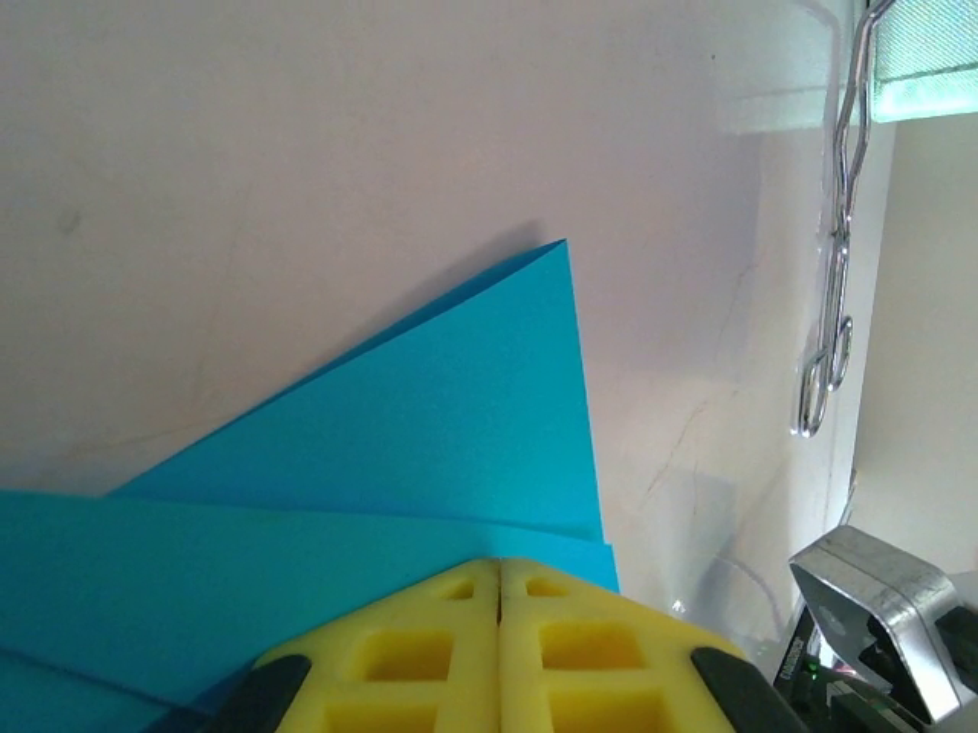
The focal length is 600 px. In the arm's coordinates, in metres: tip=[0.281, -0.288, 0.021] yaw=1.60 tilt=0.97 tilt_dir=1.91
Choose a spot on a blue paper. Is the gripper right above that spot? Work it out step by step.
Blue paper: at (453, 419)
Going straight down, the gripper lands at: (465, 575)
Error right in the picture ≈ -0.005 m
Error up in the picture ≈ 0.028 m
Picture right, in the arm's axes = (cos(yaw), sin(yaw)) = (cos(1.60), sin(1.60)) = (-0.029, 1.000)
Picture up, in the arm's axes = (-sin(yaw), cos(yaw)) = (-1.000, -0.029)
Move = error right · picture right + error up · picture up = -0.005 · (-0.029, 1.000) + 0.028 · (-1.000, -0.029) = (-0.028, -0.006) m
Target = tip + move = (0.281, -0.288) + (-0.028, -0.006) = (0.253, -0.294) m
Length of the move = √((-0.028)² + (-0.006)²) = 0.029 m
Lined up (within 0.02 m)? 0.029 ≥ 0.02, so no
